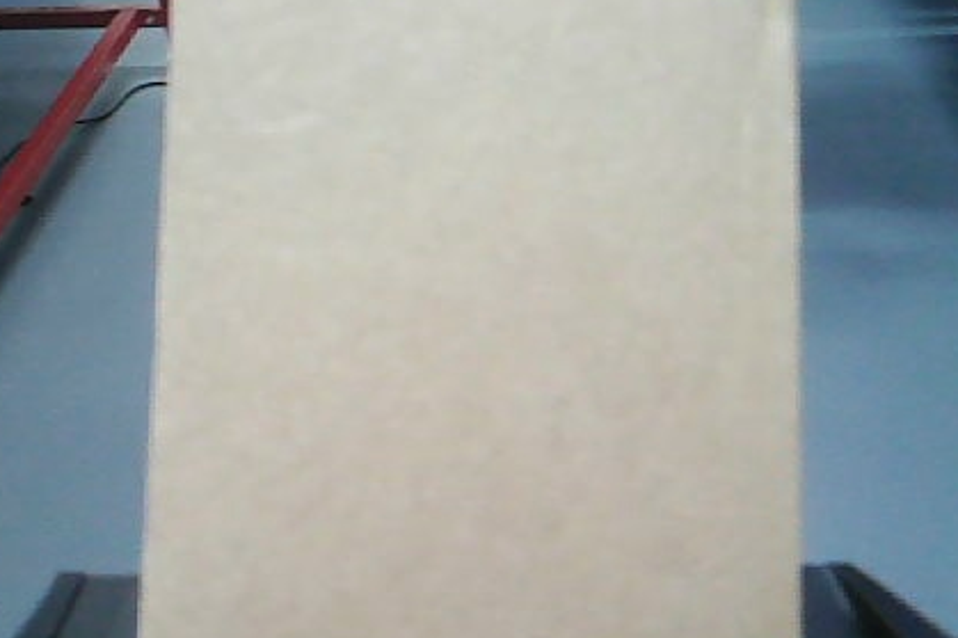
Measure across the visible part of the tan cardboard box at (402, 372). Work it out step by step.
Physical size ≈ 4.7 cm
Opposite edges: (154, 372), (799, 372)
Size in pixels = 799 - 154 = 645 px
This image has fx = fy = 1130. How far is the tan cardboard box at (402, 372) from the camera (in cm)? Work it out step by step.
Depth = focal length × physical size / size in pixels = 1130 × 4.7 / 645 = 8.2 cm
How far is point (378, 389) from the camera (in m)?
0.082
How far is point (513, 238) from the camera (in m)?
0.082
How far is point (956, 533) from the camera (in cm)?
115.4
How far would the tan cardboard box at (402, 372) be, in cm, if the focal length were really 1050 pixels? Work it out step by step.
Depth = focal length × physical size / size in pixels = 1050 × 4.7 / 645 = 7.7 cm
